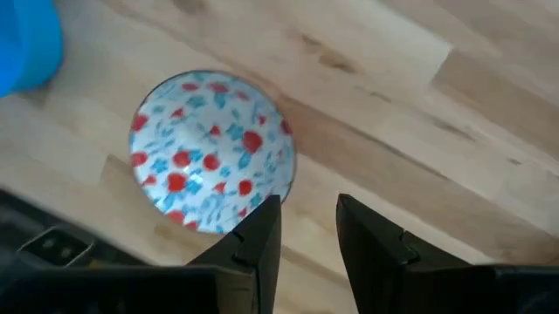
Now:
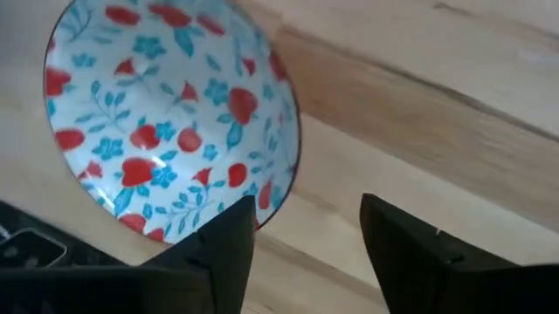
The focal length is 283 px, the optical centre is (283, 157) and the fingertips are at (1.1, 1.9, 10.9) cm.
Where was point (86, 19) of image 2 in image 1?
[169, 88]
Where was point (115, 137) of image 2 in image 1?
[163, 158]
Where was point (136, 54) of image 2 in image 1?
[186, 105]
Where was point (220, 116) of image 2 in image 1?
[235, 147]
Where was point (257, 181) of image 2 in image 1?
[260, 192]
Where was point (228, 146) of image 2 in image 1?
[239, 168]
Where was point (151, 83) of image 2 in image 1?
[190, 123]
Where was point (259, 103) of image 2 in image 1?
[264, 142]
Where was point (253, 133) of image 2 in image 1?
[258, 160]
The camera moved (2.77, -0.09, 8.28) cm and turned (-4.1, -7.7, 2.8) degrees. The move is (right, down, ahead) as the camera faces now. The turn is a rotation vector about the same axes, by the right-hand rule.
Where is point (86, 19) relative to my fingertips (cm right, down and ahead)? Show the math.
Same point in image 1: (169, 88)
Lens distortion: small
With the camera's turn undone = (169, 88) rotated by (4.1, 7.7, -2.8) degrees = (206, 74)
Parallax in x = 206 − 86 = 120 px
Pixels from centre = 206 − 283 = -77 px
Depth = (focal length × move right − pixels from centre × move ahead) ÷ parallax = (283 × 2.77 − (-77) × 8.28) ÷ 120 = (783.91 − (-637.56)) ÷ 120 = 1421.47 ÷ 120 = 11.8 cm
Right of the camera ≈ -8.4 cm
Down from the camera ≈ -5.8 cm
Offset = (right, down, depth) − fingertips = (-8.4, -5.8, 11.8) − (1.1, 1.9, 10.9) = (-9.5, -7.7, 0.9) cm
If I closed now, would that point be between the fingertips? no
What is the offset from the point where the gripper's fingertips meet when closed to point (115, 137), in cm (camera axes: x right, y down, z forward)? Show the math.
Same point in image 1: (163, 158)
Lens distortion: small
With the camera's turn undone = (163, 158) rotated by (4.1, 7.7, -2.8) degrees = (205, 143)
Parallax in x = 205 − 115 = 90 px
Pixels from centre = 205 − 283 = -78 px
Depth = (focal length × move right − pixels from centre × move ahead) ÷ parallax = (283 × 2.77 − (-78) × 8.28) ÷ 90 = (783.91 − (-645.84)) ÷ 90 = 1429.75 ÷ 90 = 15.9 cm
Right of the camera = (x − centre x) × depth ÷ focal length = (115 − 283) × 15.9 ÷ 283 = -9.4 cm
Down from the camera = (y − centre y) × depth ÷ focal length = (137 − 157) × 15.9 ÷ 283 = -1.1 cm
Offset = (right, down, depth) − fingertips = (-9.4, -1.1, 15.9) − (1.1, 1.9, 10.9) = (-10.5, -3.0, 5.0) cm
If I closed now, would that point be between the fingertips? no
